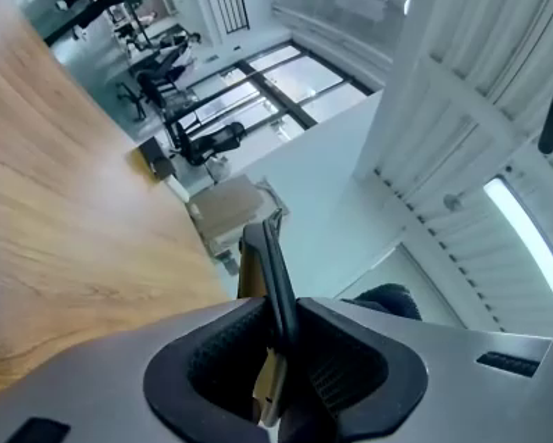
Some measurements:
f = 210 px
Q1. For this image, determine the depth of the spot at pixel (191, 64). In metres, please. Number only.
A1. 4.03

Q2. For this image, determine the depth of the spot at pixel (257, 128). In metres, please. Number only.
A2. 3.88

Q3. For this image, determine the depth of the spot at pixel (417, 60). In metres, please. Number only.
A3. 1.17

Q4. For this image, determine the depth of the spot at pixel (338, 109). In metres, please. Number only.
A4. 3.94

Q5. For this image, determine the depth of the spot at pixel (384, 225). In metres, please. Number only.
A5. 2.85

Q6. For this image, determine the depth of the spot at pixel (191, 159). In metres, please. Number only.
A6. 2.37

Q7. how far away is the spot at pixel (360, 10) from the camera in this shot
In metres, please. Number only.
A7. 3.14

